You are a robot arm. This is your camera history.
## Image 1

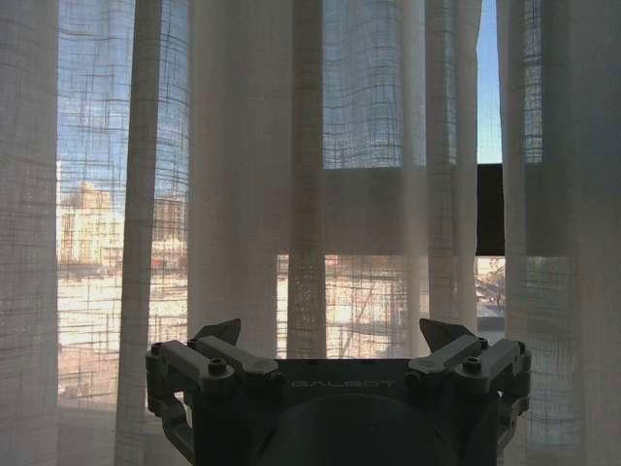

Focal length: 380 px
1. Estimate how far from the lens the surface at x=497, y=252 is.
About 22.0in
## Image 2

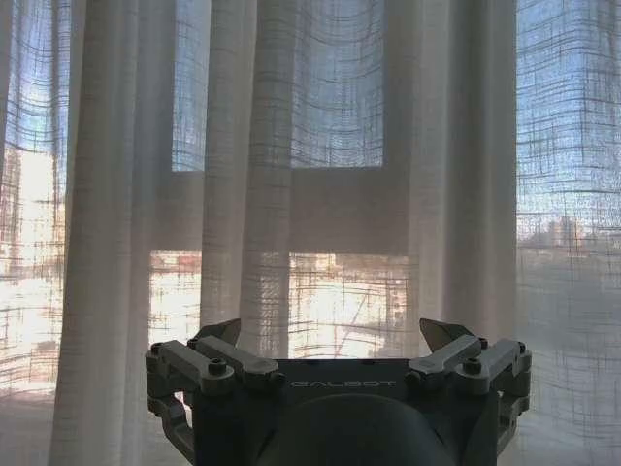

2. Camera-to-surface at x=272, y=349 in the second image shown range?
About 20.0in
